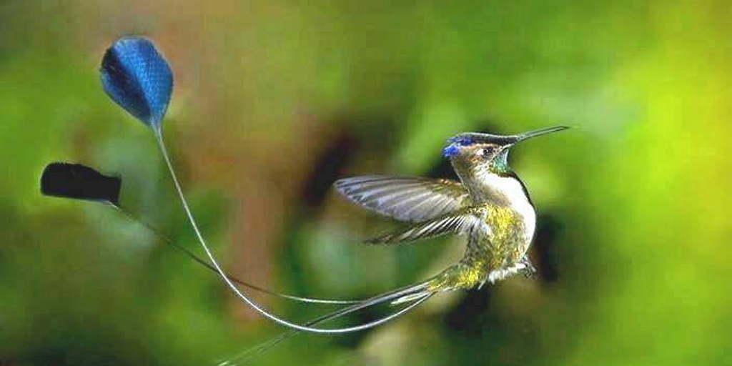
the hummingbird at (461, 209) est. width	5 cm
